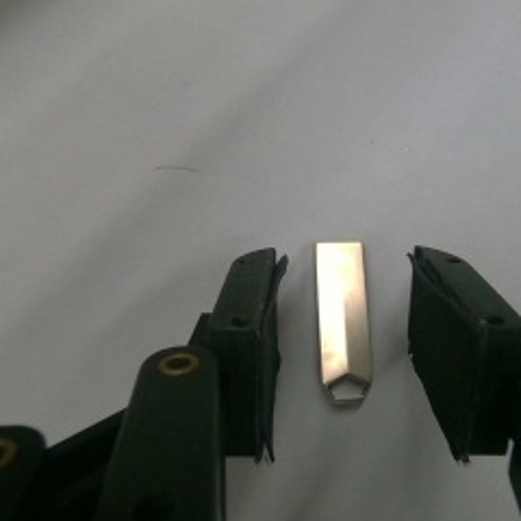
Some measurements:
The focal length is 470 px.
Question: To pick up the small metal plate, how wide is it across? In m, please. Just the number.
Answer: 0.01

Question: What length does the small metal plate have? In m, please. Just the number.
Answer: 0.04

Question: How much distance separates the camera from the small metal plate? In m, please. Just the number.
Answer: 0.12

